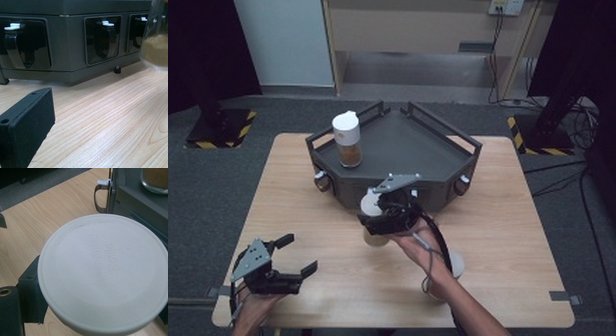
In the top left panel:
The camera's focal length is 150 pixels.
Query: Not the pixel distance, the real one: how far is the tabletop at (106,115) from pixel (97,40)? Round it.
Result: Around 14 centimeters, point to point.
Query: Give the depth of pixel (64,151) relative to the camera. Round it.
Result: Close to 19 centimeters.
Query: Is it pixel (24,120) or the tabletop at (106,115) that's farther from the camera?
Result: The tabletop at (106,115) lies farther out.
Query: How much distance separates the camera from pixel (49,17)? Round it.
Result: Depth: 24 centimeters.
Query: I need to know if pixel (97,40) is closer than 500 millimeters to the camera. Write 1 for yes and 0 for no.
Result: 1
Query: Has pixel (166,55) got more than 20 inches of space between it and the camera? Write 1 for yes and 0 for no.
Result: 0
